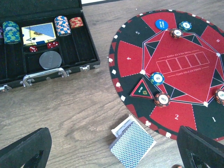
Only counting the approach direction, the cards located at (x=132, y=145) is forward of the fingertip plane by 14.8 cm.
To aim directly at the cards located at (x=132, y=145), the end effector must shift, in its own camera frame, down.
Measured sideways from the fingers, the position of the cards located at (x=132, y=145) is 4.2 cm to the right.
